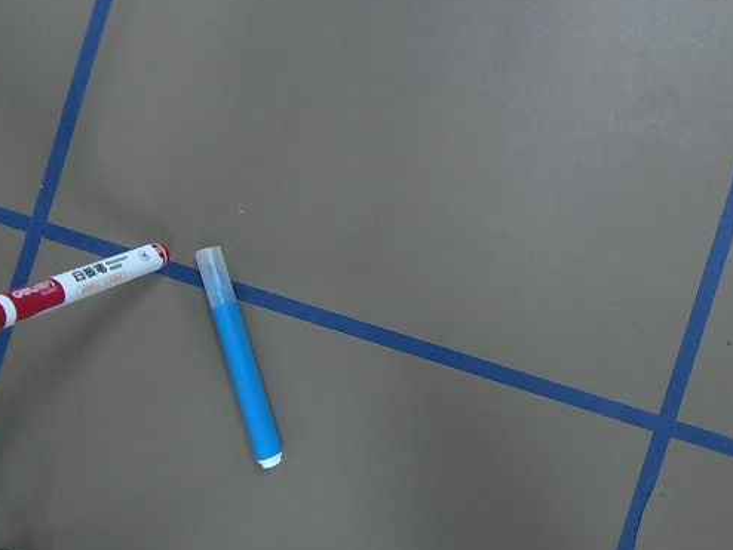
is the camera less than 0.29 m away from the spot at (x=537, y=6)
no
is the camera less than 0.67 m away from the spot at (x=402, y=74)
yes
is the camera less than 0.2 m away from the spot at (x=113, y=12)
no
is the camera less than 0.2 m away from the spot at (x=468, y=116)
no
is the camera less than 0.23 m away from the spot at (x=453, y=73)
no
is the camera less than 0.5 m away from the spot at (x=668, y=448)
yes
